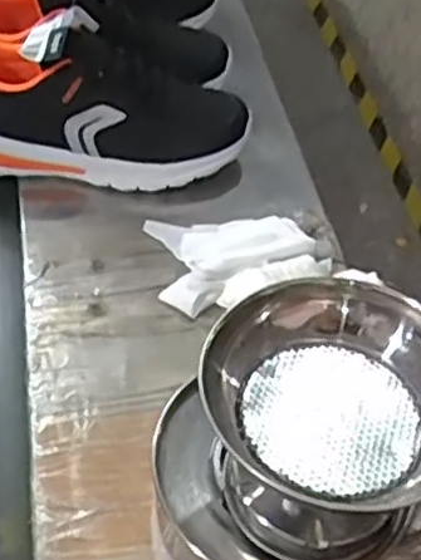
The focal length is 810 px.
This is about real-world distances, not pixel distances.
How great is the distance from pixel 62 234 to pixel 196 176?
132 mm

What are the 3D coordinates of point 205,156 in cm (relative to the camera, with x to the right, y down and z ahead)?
(-0.5, -11.0, 72.9)

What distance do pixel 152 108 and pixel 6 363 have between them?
0.26 metres

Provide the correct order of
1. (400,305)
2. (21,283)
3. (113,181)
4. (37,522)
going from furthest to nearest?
(113,181)
(21,283)
(37,522)
(400,305)

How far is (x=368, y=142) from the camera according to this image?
217.6cm

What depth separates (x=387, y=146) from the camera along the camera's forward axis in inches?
90.00

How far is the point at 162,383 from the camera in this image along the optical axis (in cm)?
59.9

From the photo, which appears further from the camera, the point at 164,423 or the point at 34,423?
the point at 34,423

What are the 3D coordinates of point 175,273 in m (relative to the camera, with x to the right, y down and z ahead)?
(-0.030, -0.006, 0.677)

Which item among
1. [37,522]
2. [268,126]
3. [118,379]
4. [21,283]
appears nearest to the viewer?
[37,522]

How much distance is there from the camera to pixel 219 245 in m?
0.67

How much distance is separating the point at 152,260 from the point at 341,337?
312mm

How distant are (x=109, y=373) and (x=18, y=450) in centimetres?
8.6

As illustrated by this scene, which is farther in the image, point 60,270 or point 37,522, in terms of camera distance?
point 60,270

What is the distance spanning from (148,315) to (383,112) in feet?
5.80

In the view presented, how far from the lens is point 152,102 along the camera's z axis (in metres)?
0.72

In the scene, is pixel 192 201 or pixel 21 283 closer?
pixel 21 283

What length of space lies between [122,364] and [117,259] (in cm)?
11.2

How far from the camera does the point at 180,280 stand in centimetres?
66.0

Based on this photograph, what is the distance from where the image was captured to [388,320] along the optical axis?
1.311 feet

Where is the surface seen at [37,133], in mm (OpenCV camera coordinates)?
(-152, -128, 712)

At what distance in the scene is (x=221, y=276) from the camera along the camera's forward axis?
651 millimetres

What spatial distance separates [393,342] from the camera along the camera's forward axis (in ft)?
1.28
